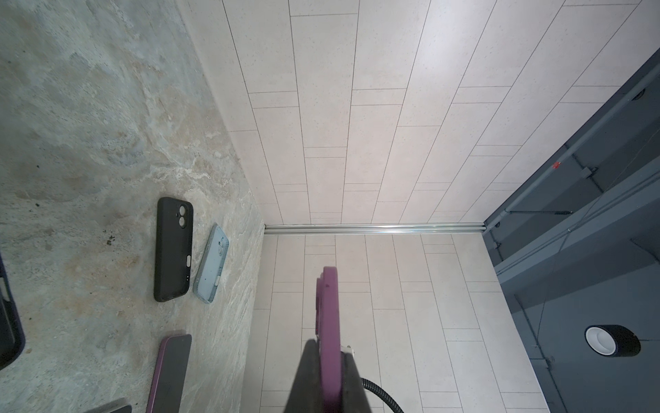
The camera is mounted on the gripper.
1. How far away does the spot at (x=306, y=203) sit from the point where this was shot?
[A] 46.7 centimetres
[B] 90.0 centimetres
[B]
2. How far away does the spot at (x=80, y=330) sit from the point where this was shot?
[A] 47.7 centimetres
[B] 23.7 centimetres
[B]
3. How far away does the spot at (x=48, y=164) sit from the point where this was shot?
[A] 9.7 centimetres
[B] 21.1 centimetres
[C] 45.8 centimetres
[D] 99.4 centimetres
[B]
4. How far away does the spot at (x=103, y=319) sit from the point where this was shot?
[A] 7.8 centimetres
[B] 14.2 centimetres
[C] 26.2 centimetres
[D] 48.1 centimetres
[C]
